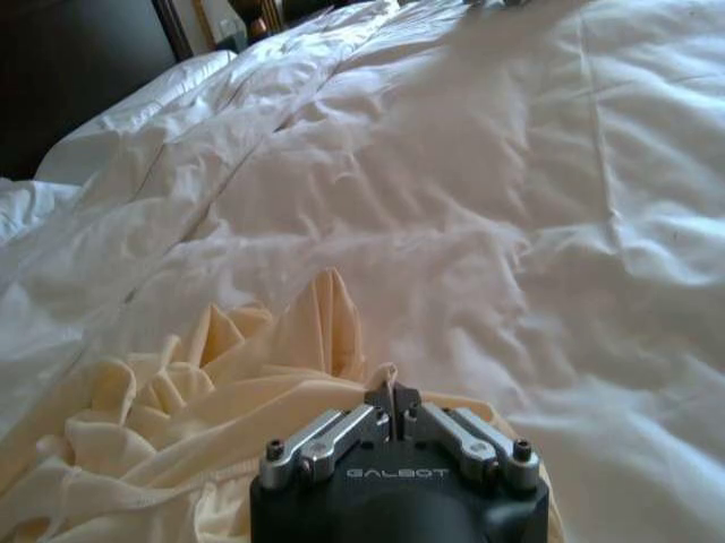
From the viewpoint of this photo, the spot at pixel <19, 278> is 21.3 in away.
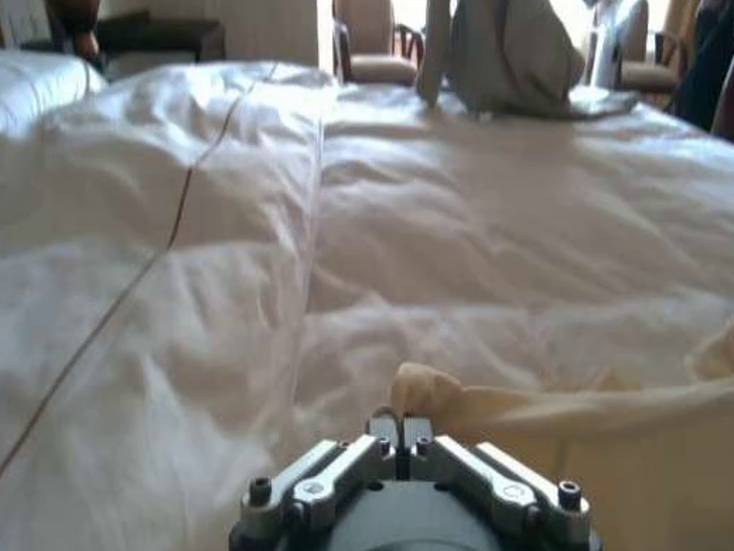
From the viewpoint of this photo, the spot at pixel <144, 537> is 9.9 in away.
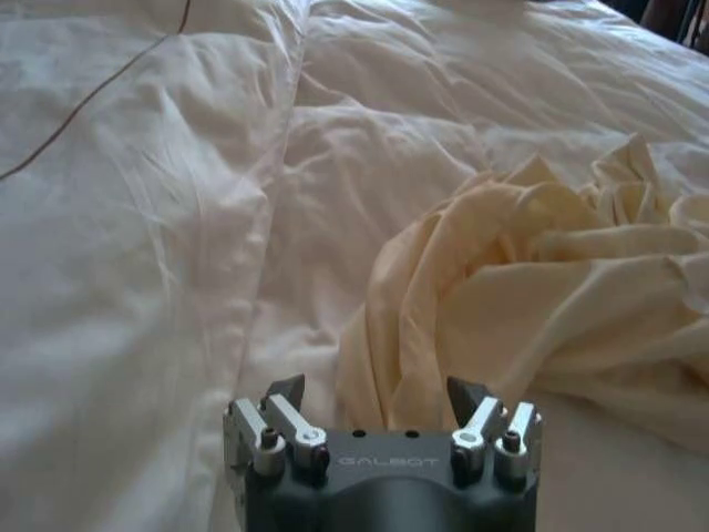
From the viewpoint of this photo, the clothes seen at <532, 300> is 9.8 in away.
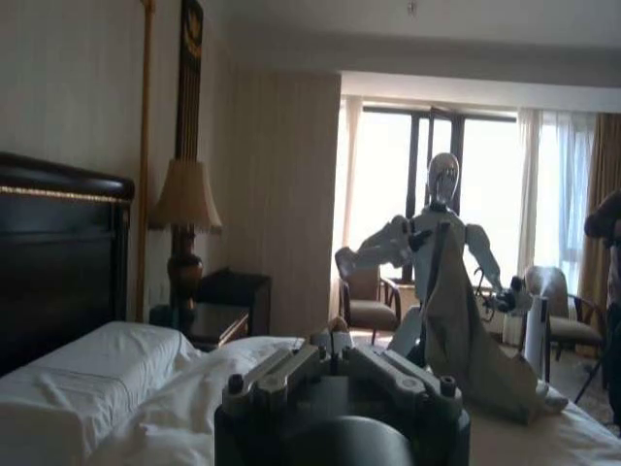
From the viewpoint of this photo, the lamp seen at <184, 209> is 72.9 in away.
